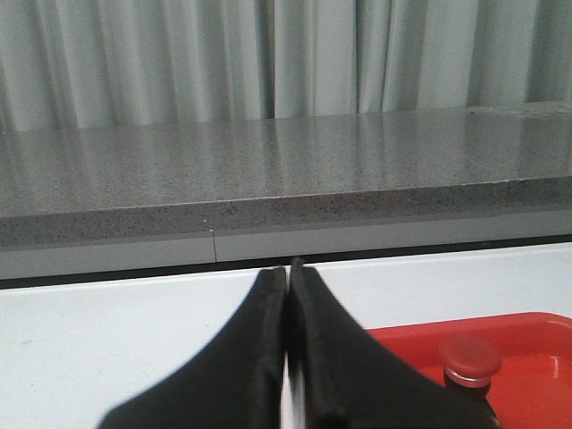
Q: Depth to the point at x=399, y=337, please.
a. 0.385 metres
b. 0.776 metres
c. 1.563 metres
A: a.
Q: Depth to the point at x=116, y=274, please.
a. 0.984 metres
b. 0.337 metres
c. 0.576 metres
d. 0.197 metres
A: c.
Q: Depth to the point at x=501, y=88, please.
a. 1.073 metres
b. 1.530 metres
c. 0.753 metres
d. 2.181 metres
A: a.
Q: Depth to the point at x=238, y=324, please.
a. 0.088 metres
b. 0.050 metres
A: a.
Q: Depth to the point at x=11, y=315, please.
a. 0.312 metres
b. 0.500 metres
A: b.
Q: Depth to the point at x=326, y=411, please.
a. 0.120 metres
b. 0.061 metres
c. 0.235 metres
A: b.
